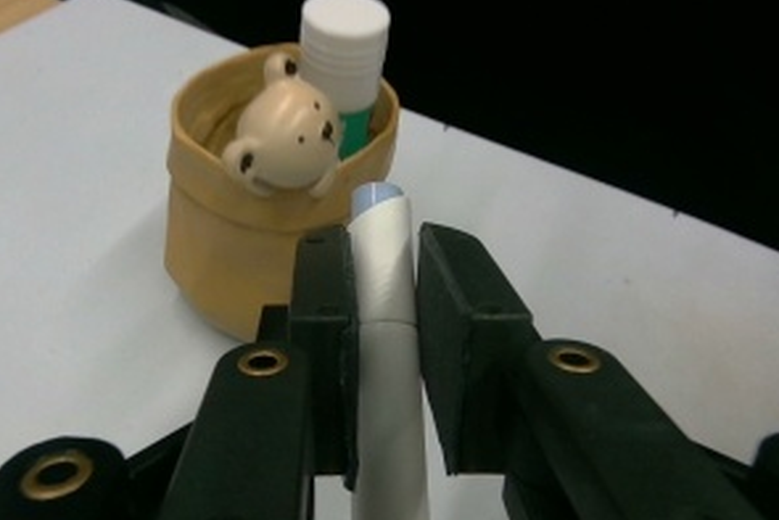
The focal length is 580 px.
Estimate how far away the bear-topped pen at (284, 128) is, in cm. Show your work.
Actual span ≈ 2.7 cm
Edge pixels: (243, 108), (337, 155)
Apparent span = √((337 − 243)² + (155 − 108)²) = 105 px
Distance = focal length × actual span ÷ apparent span = 580 × 2.7 ÷ 105 = 14.9 cm
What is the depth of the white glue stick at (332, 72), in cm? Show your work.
Actual span ≈ 2.5 cm
Edge pixels: (299, 68), (381, 78)
Apparent span = √((381 − 299)² + (78 − 68)²) = 83 px
Distance = focal length × actual span ÷ apparent span = 580 × 2.5 ÷ 83 = 17.5 cm
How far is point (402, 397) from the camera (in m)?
0.09
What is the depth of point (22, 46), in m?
0.33
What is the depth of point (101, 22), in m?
0.35
